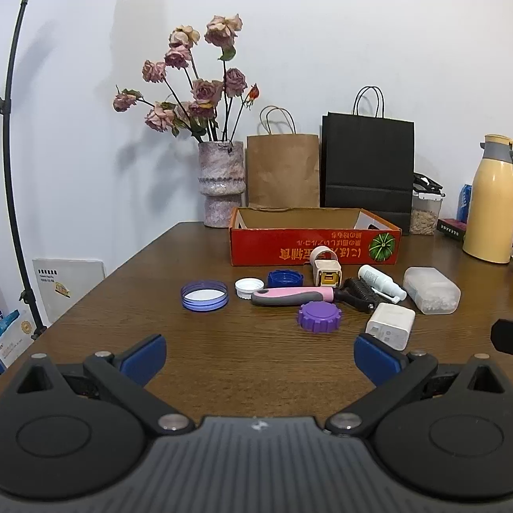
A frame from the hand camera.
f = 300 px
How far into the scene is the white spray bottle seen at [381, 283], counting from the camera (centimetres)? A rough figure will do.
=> 42 cm, roughly.
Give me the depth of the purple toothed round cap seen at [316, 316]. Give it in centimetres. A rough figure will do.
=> Somewhere near 34 cm.
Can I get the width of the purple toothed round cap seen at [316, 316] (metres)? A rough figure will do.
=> Around 0.05 m, I'd say.
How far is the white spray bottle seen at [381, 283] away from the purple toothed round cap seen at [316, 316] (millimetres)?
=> Around 144 mm.
